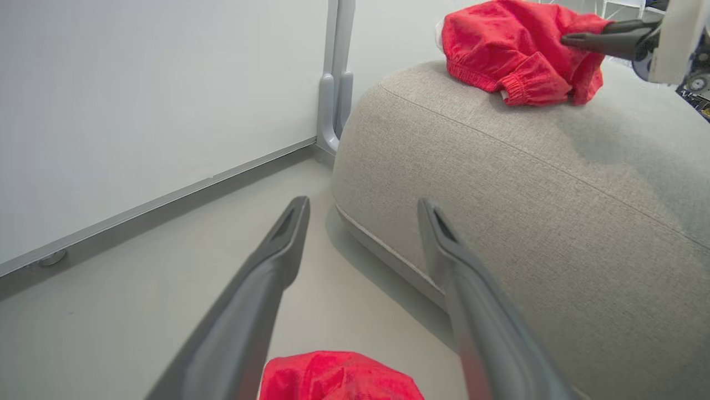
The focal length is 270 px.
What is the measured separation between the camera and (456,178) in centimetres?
30.9

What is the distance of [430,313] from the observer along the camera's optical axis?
0.477m

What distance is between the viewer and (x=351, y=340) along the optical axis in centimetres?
41.9

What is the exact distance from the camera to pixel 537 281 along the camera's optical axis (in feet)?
0.939

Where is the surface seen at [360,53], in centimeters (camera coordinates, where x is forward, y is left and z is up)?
(69.2, -0.6, 34.8)

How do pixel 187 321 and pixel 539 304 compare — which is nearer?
pixel 539 304

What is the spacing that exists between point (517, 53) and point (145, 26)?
1.519 ft

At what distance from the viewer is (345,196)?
44.8 cm

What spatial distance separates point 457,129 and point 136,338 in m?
0.519

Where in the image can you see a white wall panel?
(139, 84)

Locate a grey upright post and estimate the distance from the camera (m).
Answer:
(335,84), 0.678 m

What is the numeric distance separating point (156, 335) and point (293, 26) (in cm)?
56.1

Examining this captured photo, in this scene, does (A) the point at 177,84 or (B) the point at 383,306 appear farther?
(B) the point at 383,306

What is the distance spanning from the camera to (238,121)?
518 millimetres

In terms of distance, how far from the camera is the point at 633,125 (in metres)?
0.314

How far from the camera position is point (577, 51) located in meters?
0.290

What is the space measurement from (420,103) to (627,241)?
25.1 cm

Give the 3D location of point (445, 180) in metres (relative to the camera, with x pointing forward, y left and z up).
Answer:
(0.317, -0.102, 0.010)
